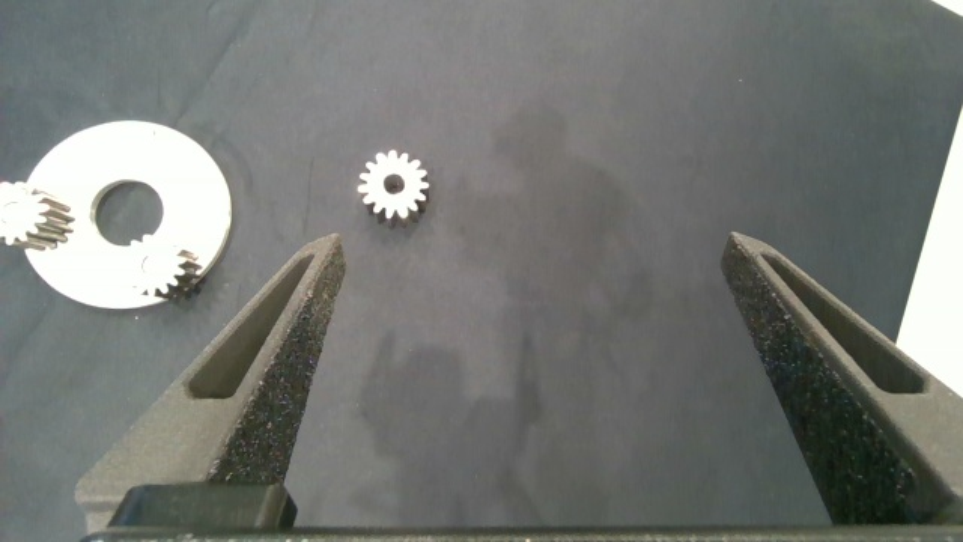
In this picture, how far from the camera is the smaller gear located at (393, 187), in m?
0.370 metres

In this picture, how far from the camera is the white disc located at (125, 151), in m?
0.353 metres

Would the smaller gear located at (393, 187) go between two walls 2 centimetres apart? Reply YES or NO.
NO

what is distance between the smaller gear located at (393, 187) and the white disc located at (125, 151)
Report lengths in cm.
19.5 centimetres

